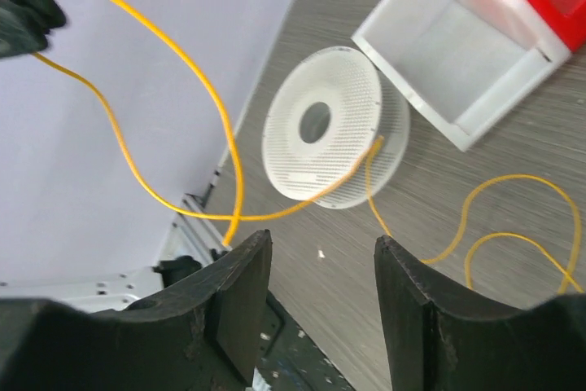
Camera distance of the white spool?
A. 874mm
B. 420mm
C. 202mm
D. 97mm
B.
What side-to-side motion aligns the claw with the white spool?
16mm to the right.
